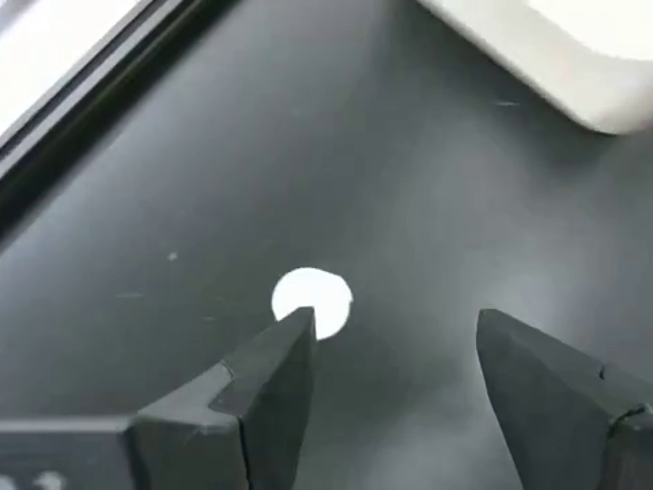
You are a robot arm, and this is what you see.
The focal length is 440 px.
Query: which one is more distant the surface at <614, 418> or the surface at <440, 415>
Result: the surface at <440, 415>
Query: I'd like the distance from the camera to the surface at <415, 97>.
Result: about 9.6 inches
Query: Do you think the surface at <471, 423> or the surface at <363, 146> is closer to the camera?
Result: the surface at <471, 423>
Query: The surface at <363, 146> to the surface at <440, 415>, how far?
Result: about 5.7 inches
